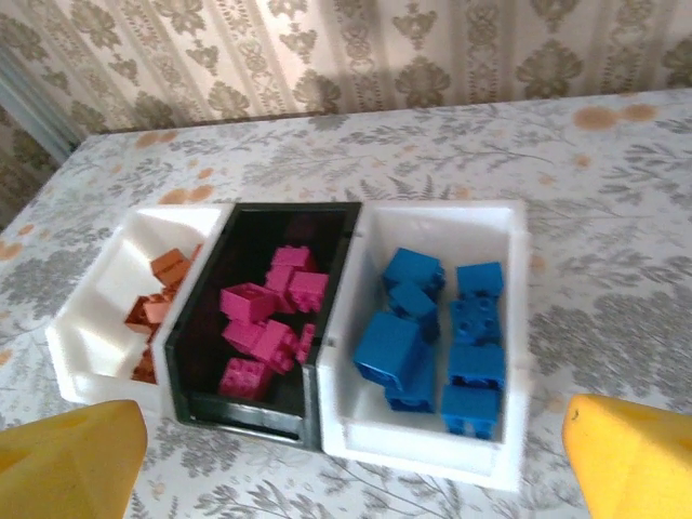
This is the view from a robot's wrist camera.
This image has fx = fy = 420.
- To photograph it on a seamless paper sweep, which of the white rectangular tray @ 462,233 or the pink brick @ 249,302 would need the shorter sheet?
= the pink brick
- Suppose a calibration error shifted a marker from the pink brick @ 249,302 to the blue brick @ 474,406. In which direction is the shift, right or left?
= right
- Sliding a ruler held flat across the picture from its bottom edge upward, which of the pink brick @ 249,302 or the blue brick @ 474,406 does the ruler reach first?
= the blue brick
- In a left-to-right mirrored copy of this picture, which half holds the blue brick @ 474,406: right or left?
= left
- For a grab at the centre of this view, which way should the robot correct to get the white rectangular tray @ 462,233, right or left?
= right
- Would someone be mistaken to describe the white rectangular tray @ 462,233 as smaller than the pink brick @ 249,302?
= yes
